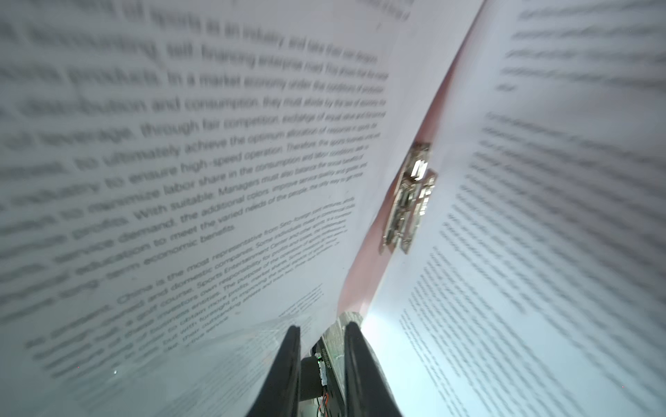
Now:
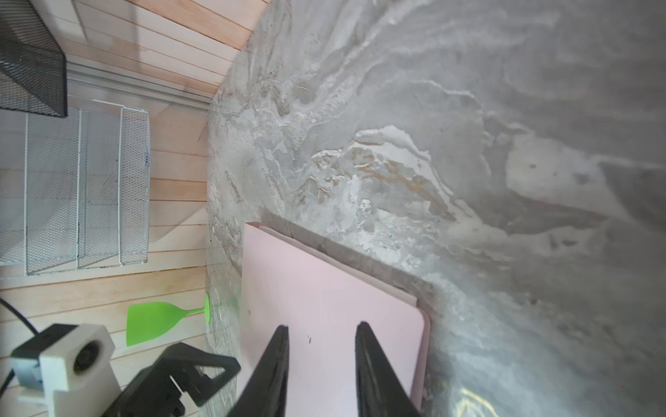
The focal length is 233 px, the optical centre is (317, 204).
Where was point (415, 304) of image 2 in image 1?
moved
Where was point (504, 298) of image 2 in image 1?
moved
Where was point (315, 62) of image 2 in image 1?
out of view
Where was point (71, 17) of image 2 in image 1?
out of view
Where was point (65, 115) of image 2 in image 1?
out of view
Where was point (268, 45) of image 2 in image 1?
out of view
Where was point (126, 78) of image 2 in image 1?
out of view
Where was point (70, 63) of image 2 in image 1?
out of view
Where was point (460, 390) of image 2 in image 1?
out of view
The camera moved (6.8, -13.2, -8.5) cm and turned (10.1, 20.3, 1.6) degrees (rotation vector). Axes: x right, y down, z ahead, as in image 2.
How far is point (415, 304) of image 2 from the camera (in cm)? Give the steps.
In image 1: it moved, so can't triangulate
Depth ≈ 11.7 cm
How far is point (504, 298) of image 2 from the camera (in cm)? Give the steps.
In image 1: it moved, so can't triangulate
Depth ≈ 9.2 cm
